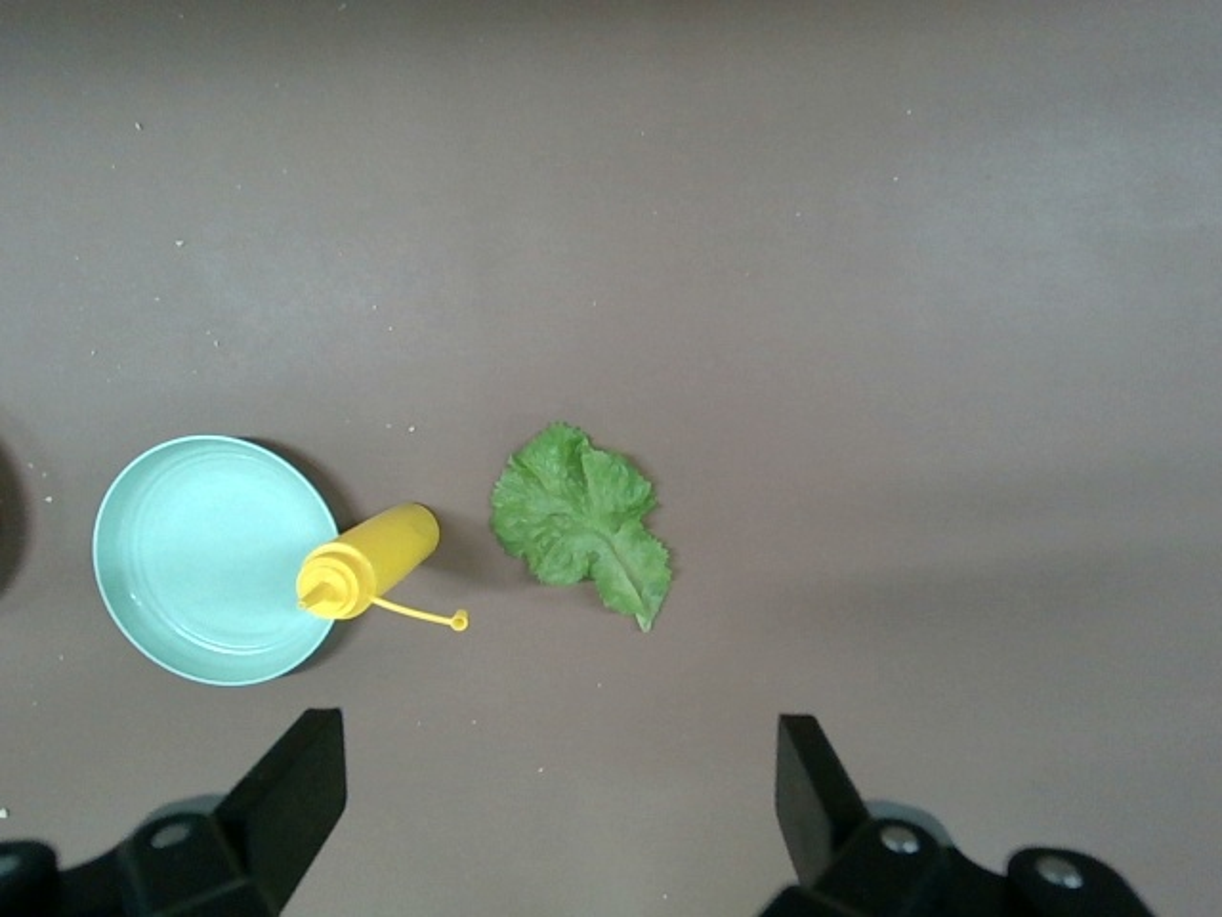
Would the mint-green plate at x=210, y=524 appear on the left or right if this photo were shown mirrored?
right
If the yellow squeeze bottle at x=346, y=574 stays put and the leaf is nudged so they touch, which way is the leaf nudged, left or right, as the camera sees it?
left
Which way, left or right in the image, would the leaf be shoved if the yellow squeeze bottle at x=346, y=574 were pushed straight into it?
right
